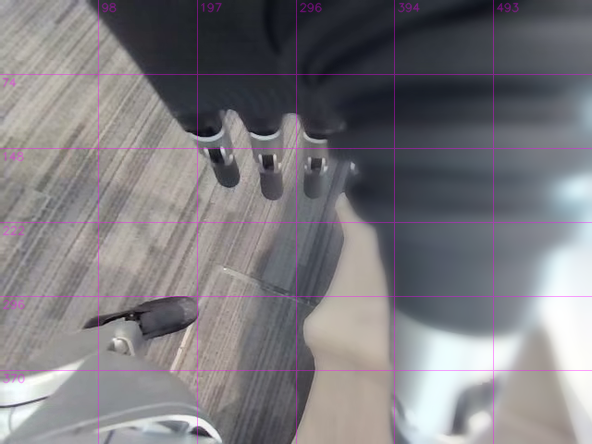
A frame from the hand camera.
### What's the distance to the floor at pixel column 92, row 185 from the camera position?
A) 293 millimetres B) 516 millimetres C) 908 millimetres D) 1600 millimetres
B) 516 millimetres

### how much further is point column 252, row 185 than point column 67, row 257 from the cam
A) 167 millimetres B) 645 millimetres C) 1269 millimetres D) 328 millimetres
A) 167 millimetres

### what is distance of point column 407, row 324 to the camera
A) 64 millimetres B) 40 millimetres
A) 64 millimetres

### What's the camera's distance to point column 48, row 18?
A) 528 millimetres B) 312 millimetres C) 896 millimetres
A) 528 millimetres

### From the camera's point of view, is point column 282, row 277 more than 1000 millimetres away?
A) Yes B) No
B) No

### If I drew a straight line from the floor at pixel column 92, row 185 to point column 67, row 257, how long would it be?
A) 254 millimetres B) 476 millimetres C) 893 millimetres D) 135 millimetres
D) 135 millimetres

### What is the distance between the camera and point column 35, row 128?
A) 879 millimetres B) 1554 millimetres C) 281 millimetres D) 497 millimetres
D) 497 millimetres

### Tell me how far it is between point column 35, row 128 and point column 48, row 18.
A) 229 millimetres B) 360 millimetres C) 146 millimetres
A) 229 millimetres

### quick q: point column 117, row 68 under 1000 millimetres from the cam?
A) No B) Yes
B) Yes

